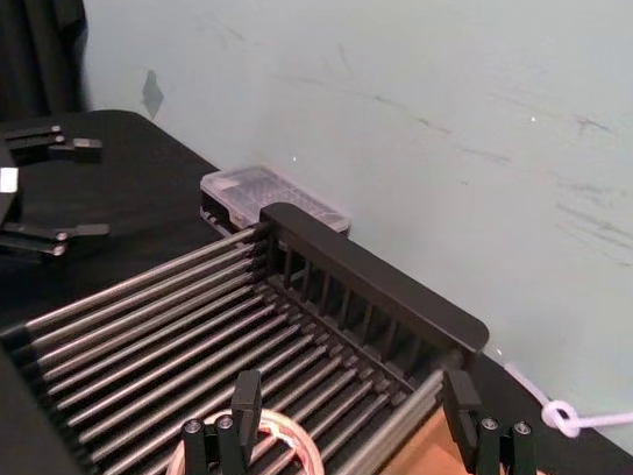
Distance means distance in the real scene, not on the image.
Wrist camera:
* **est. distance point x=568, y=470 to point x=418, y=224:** 22.8 centimetres.
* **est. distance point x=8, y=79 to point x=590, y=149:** 94.5 centimetres.
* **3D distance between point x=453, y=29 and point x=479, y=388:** 28.7 centimetres.
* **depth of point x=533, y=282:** 35.2 centimetres.
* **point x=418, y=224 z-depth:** 42.2 centimetres.
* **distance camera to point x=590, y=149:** 29.3 centimetres.
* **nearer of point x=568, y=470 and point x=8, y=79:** Point x=568, y=470.
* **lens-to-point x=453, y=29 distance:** 34.0 centimetres.
